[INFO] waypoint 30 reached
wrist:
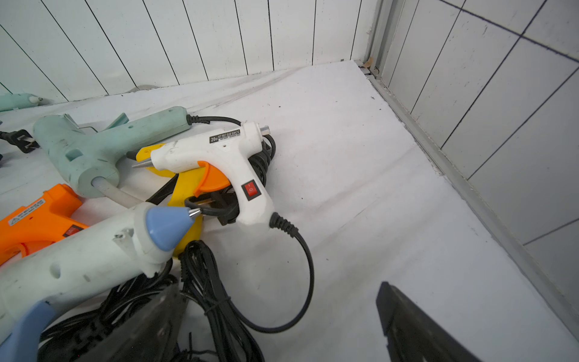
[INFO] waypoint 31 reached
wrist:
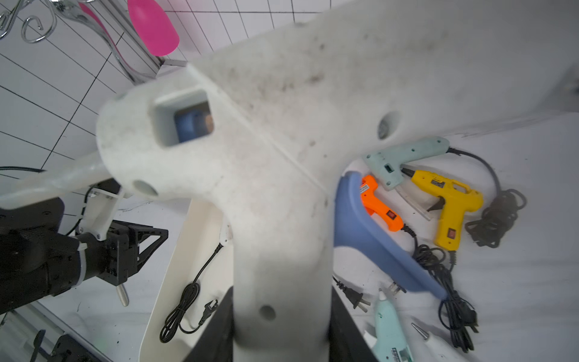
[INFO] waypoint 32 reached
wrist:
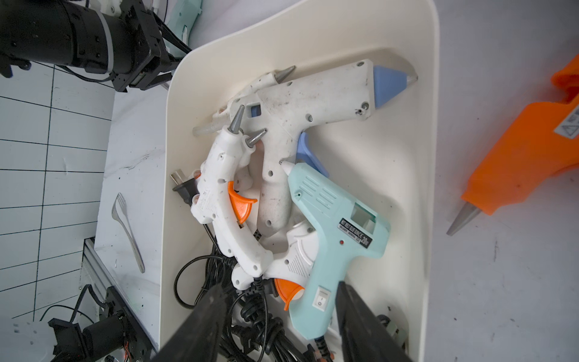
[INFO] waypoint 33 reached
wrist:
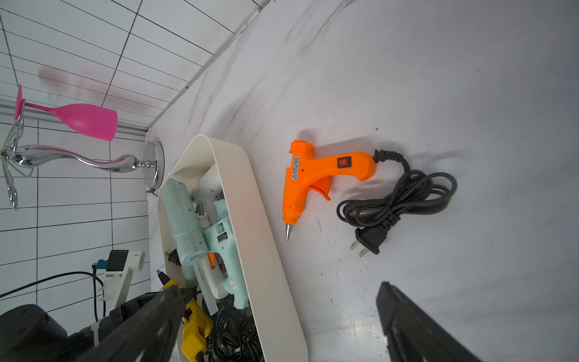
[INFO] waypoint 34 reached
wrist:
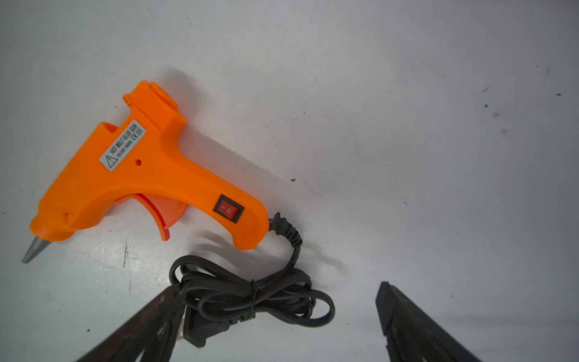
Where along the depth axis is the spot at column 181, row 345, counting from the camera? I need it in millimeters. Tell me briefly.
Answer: Looks like 144 mm.
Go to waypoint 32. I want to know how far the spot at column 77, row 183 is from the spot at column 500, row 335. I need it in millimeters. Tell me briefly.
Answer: Approximately 839 mm.
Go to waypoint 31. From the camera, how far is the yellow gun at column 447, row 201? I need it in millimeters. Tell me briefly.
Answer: About 357 mm.
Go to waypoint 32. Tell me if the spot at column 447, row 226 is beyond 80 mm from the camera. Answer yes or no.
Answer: Yes
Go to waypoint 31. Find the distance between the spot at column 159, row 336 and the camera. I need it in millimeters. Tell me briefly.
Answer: It's 366 mm away.
